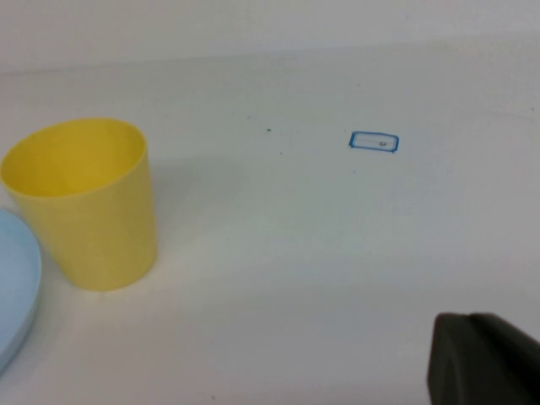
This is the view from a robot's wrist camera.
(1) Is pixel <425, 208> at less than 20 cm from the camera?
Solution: no
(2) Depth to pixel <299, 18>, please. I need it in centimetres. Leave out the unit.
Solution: 54.4
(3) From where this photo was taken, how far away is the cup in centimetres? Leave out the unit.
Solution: 26.8
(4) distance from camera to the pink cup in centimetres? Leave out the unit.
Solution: can't see any pink cup
